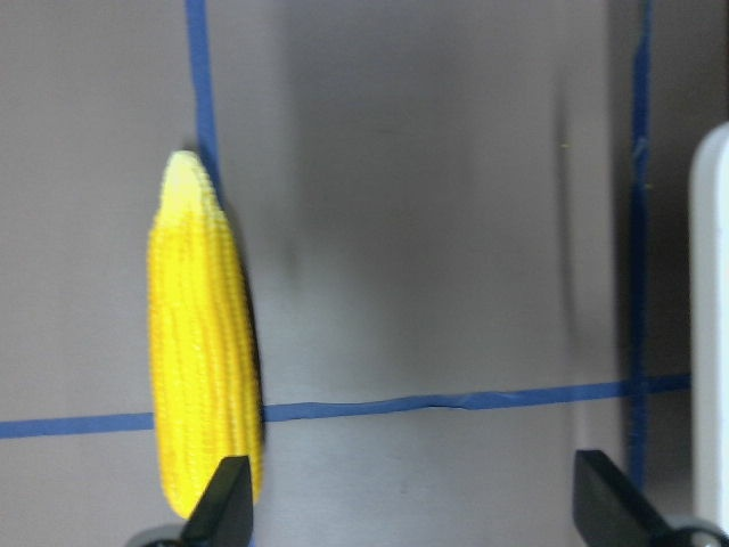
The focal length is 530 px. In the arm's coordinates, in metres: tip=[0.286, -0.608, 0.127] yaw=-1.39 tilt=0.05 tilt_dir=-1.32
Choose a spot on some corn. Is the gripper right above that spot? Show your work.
Corn: at (205, 365)
Where the gripper would land: (376, 346)
Error right in the picture: about -0.087 m
Error up in the picture: about 0.005 m (measured parallel to the ground, though from here the point appears below the landing spot)
Picture right, in the arm's axes = (cos(yaw), sin(yaw)) = (cos(-1.39), sin(-1.39)) = (0.180, -0.984)
Picture up, in the arm's axes = (-sin(yaw), cos(yaw)) = (0.984, 0.180)
Move = error right * picture right + error up * picture up = -0.087 * (0.180, -0.984) + 0.005 * (0.984, 0.180) = (-0.011, 0.087) m
Goal = tip + move = (0.286, -0.608) + (-0.011, 0.087) = (0.275, -0.521) m
Distance to move = sqrt((-0.011)^2 + 0.087^2) = 0.088 m
Lined up (within 0.02 m)? 0.088 >= 0.02, so no
